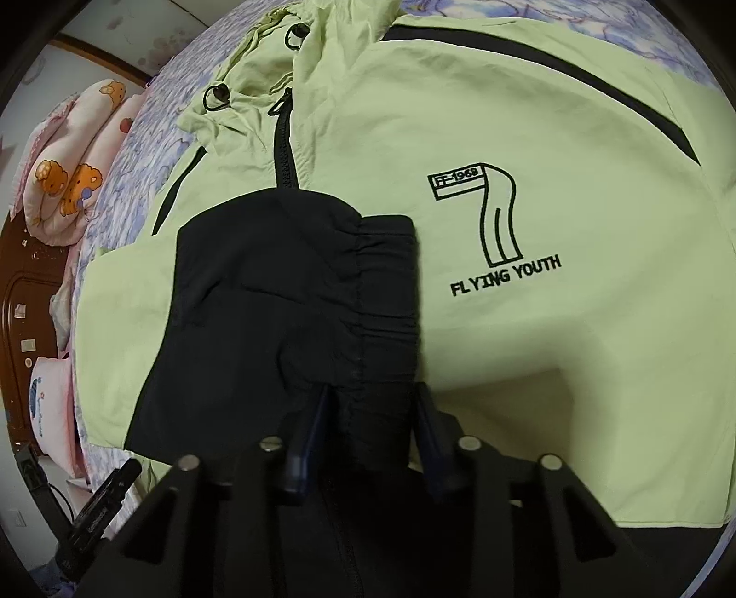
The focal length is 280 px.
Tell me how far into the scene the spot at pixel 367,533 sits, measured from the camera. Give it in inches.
4 inches
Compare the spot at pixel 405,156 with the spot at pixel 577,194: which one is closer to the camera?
the spot at pixel 577,194
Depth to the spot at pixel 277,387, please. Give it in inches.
5 inches
